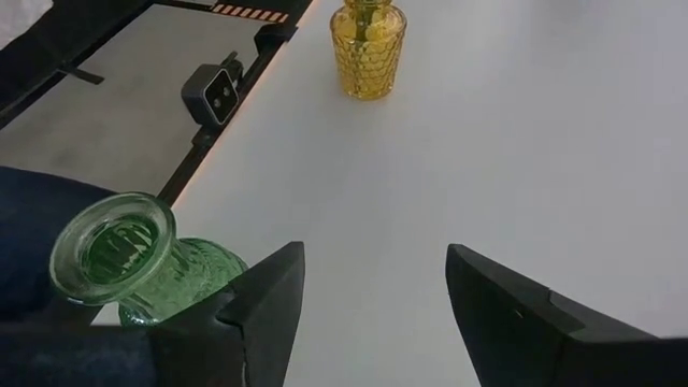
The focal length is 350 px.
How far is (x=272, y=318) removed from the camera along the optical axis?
7.2cm

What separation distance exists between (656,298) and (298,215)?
0.279 meters

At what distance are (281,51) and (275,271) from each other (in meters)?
0.412

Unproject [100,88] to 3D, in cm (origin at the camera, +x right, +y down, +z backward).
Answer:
(-126.1, -54.8, -176.5)

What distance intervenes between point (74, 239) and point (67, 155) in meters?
1.784

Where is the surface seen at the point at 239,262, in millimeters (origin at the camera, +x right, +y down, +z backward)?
(-67, 42, -218)

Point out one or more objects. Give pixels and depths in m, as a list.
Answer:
- green vase (129, 263): 0.147 m

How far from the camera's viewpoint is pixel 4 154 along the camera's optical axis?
1544mm

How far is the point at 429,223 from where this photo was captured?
293 millimetres

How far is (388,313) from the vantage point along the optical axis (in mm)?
254

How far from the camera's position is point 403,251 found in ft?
0.921

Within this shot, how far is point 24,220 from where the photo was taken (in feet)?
1.620

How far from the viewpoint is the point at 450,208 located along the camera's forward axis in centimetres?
30.1

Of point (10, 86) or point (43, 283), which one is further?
point (10, 86)

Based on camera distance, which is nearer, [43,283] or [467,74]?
[467,74]

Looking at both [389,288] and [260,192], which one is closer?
[389,288]

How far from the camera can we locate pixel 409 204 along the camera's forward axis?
0.304 metres

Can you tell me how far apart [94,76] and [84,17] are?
0.366m
